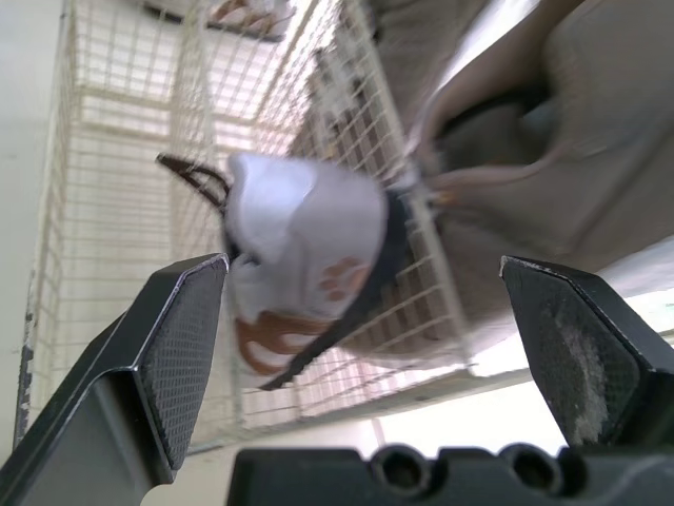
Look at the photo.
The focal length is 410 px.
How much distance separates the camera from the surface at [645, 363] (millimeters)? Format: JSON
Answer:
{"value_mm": 61}
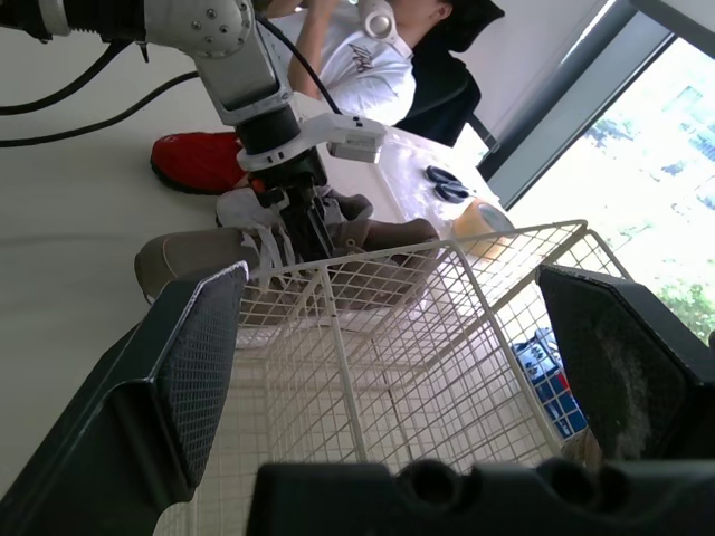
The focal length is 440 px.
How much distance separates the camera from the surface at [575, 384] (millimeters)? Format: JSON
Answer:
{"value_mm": 85}
